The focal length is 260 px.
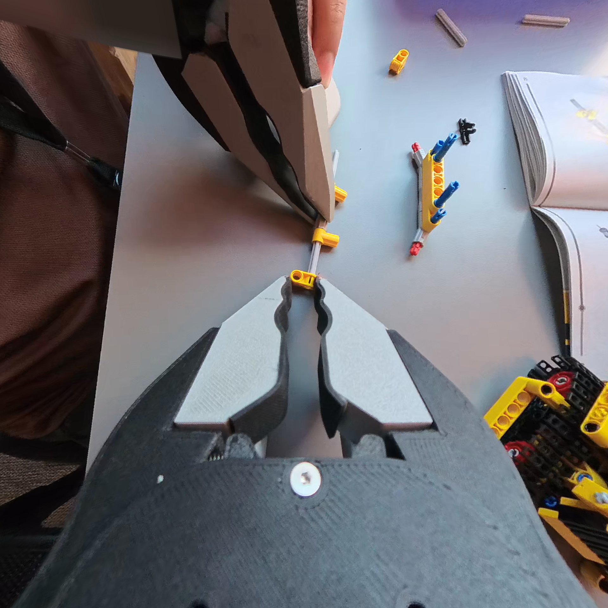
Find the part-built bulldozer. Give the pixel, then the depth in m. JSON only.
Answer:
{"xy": [566, 427], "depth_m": 0.117}

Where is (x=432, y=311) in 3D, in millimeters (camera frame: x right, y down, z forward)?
(79, 5, 156)

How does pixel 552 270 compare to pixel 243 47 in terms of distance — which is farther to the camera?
pixel 552 270

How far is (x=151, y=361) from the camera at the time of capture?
140 mm

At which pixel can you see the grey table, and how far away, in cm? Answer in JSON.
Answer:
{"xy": [204, 204], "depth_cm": 16.5}

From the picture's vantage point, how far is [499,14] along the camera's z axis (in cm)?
22.1

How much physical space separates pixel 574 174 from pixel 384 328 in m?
0.187

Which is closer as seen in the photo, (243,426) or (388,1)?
(243,426)

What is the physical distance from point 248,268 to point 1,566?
0.755 ft

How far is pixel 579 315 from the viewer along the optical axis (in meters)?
0.148

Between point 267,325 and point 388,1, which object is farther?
point 388,1

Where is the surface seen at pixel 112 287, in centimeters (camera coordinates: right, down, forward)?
(-11.2, -1.0, 14.9)

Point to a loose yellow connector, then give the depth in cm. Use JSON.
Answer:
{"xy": [398, 60], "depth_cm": 19.4}

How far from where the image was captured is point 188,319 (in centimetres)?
14.7

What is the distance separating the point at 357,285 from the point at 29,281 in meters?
0.218

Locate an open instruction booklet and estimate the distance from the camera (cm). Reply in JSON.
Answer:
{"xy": [559, 148], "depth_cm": 16.9}

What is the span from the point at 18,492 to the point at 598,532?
48.05 inches

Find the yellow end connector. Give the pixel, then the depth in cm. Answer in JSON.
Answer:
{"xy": [302, 279], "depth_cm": 15.0}

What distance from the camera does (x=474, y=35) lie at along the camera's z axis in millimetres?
214

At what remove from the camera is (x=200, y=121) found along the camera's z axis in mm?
144

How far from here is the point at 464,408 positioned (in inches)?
2.67

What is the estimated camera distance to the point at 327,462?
0.052 meters
